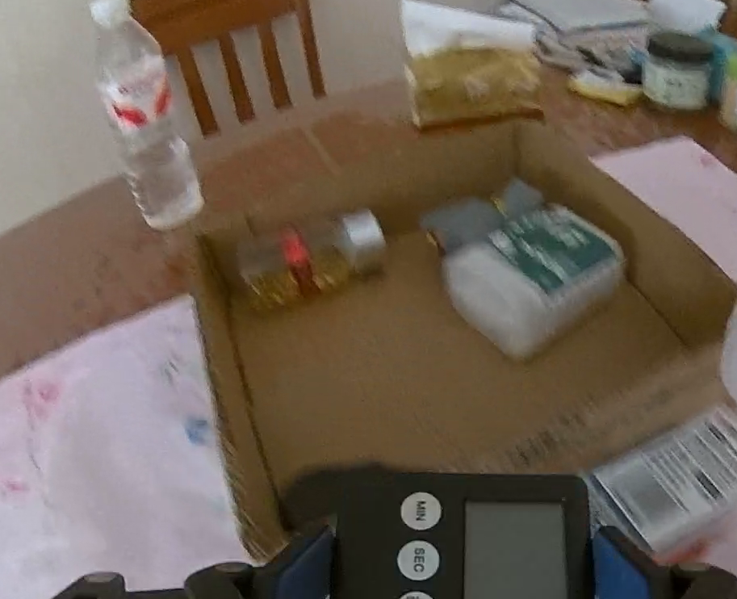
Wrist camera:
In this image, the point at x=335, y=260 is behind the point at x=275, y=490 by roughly 92 millimeters.
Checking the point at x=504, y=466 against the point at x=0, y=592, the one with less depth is the point at x=504, y=466.
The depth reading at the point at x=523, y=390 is 306 millimeters.
